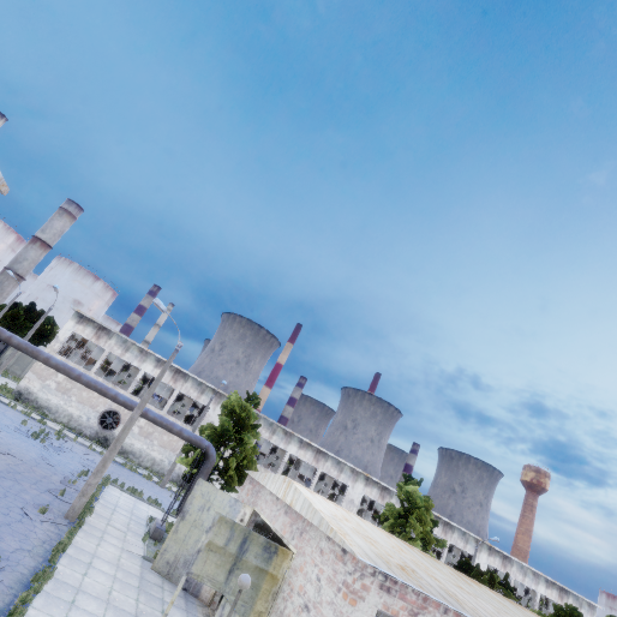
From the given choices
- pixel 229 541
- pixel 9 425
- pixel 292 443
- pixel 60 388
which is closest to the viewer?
pixel 229 541

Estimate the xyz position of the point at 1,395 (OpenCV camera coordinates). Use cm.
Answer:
(-2824, 800, 3355)

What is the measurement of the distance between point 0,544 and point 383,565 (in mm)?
11763

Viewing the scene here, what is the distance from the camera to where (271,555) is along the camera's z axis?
1183cm

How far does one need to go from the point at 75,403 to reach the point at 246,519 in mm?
27913

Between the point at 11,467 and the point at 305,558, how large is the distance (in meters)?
16.3

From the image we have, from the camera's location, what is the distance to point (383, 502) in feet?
148

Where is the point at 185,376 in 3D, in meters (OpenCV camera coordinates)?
(-13.34, 7.25, 40.44)

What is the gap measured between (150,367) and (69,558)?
90.4 feet

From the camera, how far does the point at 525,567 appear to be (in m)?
49.8

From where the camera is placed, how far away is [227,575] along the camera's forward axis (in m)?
11.3

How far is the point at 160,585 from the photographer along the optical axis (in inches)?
600

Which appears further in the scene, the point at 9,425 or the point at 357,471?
the point at 357,471

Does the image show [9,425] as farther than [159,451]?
No

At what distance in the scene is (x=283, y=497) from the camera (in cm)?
1430

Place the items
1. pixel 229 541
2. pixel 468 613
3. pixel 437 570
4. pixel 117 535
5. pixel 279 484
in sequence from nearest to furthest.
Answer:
pixel 468 613, pixel 229 541, pixel 437 570, pixel 279 484, pixel 117 535

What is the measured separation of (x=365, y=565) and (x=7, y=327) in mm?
59679

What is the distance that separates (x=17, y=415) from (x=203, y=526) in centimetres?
2297

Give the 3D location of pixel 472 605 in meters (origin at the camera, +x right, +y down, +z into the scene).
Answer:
(4.42, 8.15, 11.12)

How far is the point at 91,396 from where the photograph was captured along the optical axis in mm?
36798

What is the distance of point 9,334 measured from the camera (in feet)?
63.8

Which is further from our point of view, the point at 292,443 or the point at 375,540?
the point at 292,443

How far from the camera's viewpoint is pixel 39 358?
775 inches
